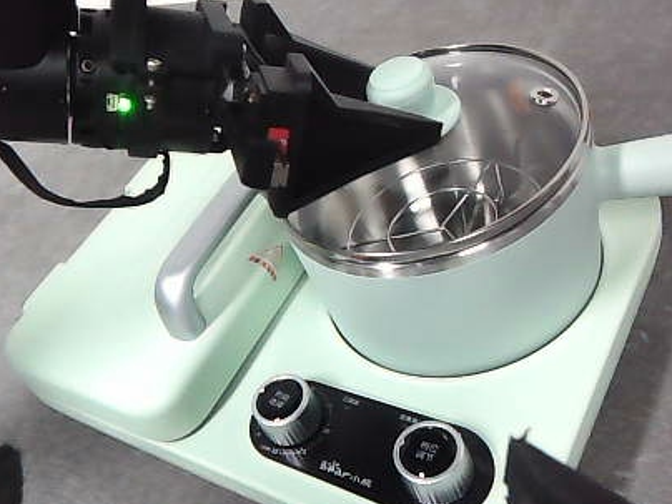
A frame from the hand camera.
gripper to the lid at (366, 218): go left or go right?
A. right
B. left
A
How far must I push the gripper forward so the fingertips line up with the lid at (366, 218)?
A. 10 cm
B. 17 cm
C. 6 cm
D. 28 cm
D
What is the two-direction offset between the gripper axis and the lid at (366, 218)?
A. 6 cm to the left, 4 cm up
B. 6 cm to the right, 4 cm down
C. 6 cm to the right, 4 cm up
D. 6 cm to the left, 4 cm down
B
